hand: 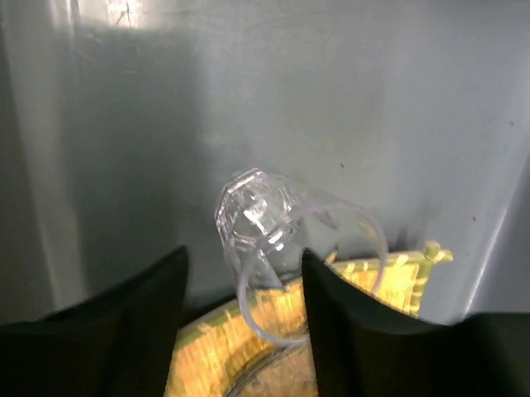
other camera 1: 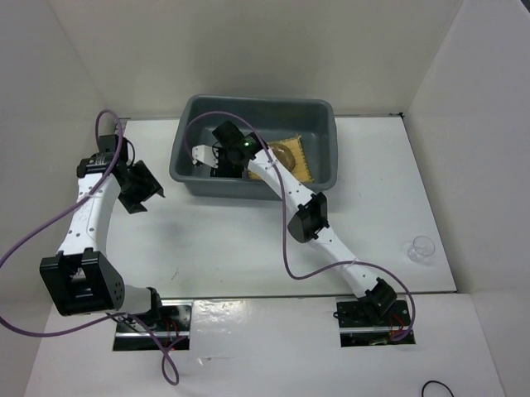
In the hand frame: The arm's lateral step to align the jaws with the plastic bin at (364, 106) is 0.07 m right.
